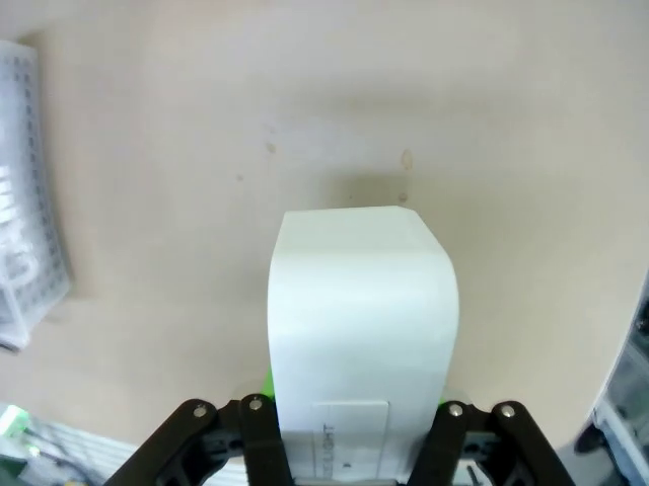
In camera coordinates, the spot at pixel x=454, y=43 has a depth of 16.8 cm.
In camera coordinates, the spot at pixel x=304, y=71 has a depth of 18.5 cm.
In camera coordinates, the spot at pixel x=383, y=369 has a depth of 8.6 cm.
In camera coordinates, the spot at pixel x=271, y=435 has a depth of 9.1 cm.
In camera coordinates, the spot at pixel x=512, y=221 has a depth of 20.2 cm.
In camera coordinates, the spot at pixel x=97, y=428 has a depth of 35.6 cm.
